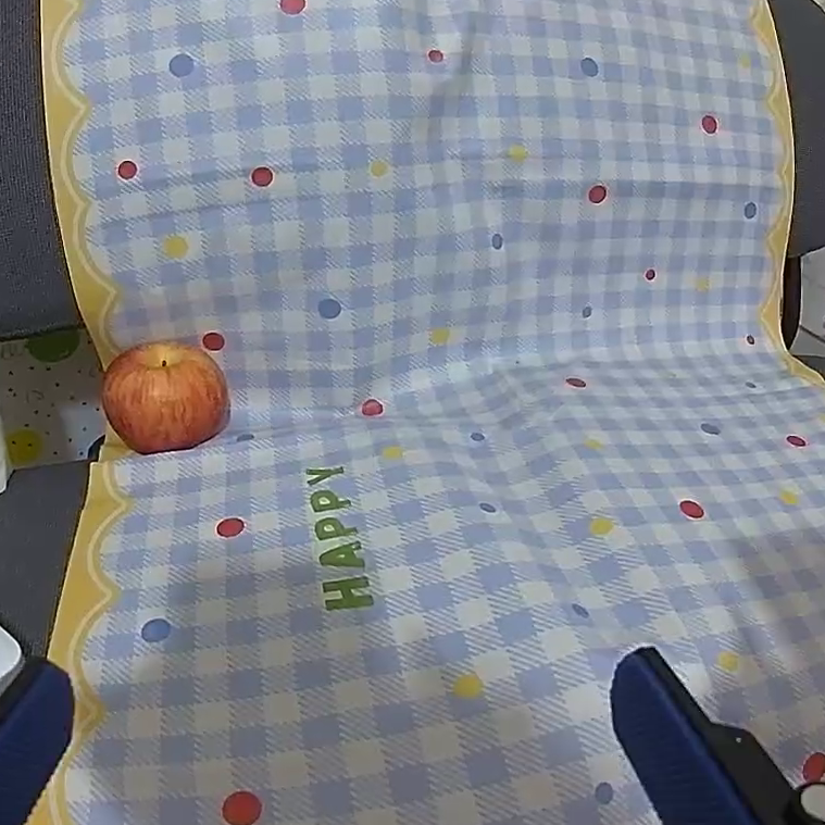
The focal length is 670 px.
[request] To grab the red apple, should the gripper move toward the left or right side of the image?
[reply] left
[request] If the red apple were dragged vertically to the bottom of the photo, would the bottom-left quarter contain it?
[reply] yes
